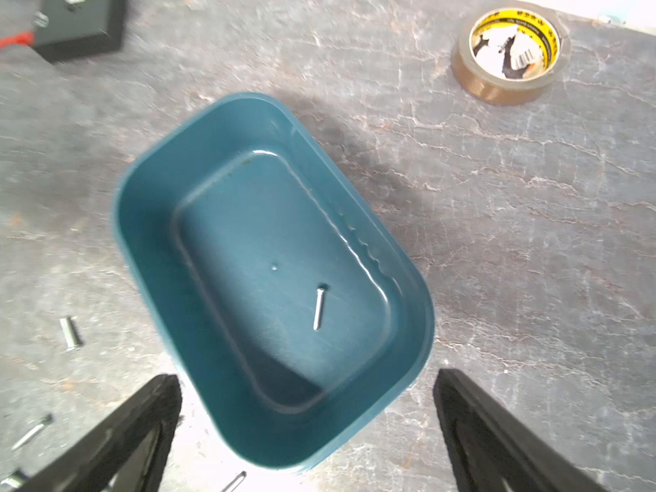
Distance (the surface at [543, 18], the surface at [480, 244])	22.5 cm.
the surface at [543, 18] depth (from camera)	28.6 cm.
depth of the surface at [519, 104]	29.2 cm.
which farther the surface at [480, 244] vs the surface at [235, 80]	The surface at [235, 80].
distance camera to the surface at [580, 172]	27.5 cm.
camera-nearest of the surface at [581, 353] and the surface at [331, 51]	The surface at [581, 353].
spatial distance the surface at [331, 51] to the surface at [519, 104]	20.5 cm.
